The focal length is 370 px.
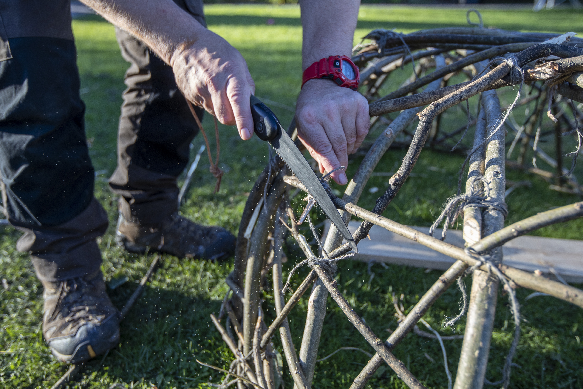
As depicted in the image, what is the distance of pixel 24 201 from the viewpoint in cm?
146

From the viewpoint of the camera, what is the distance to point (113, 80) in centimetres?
470

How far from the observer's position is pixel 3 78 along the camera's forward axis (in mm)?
1344

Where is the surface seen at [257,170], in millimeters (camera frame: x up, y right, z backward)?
(190, -259, -2886)

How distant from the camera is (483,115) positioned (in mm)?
1040

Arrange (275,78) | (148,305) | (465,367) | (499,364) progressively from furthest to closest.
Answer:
(275,78) > (148,305) > (499,364) > (465,367)

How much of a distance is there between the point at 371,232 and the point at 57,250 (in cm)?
157

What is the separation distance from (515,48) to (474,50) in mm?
409

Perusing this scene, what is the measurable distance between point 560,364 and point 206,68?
5.71ft

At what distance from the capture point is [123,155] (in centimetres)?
192

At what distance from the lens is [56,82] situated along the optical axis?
4.65 ft

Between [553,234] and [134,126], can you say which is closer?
[134,126]

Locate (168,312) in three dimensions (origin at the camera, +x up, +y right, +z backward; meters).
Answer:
(-0.55, -0.57, -1.74)

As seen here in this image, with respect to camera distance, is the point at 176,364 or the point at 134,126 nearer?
the point at 176,364

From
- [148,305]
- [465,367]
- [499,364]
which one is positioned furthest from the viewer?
[148,305]

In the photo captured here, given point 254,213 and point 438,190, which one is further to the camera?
point 438,190

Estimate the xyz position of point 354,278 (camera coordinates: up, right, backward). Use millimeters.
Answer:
(-421, 318, -1852)

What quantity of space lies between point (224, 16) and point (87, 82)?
7915 millimetres

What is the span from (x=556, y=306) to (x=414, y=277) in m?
0.67

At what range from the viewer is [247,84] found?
103cm

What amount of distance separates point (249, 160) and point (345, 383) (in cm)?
198

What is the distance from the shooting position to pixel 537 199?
246 cm

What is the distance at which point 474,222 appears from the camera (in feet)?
2.25
